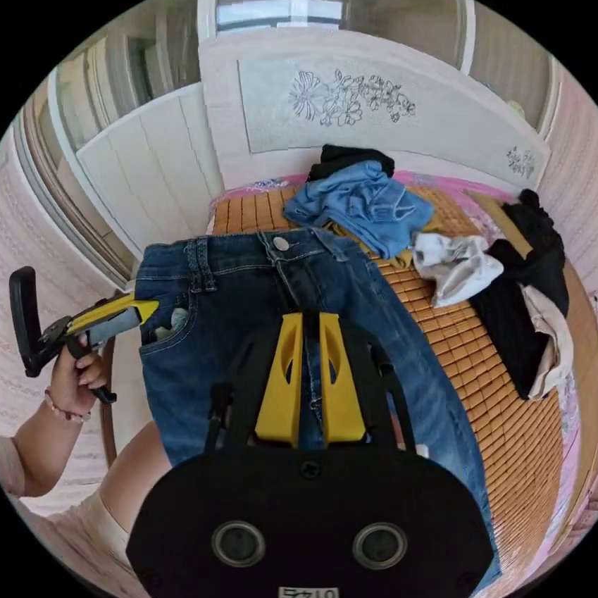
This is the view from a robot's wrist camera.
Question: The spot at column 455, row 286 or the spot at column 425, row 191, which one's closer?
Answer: The spot at column 455, row 286.

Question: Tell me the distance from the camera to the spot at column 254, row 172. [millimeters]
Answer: Looks like 620 mm.

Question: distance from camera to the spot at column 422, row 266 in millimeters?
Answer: Estimated at 391 mm.

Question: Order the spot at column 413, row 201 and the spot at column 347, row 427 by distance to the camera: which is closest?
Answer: The closer one is the spot at column 347, row 427.

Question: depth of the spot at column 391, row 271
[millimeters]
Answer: About 413 mm.

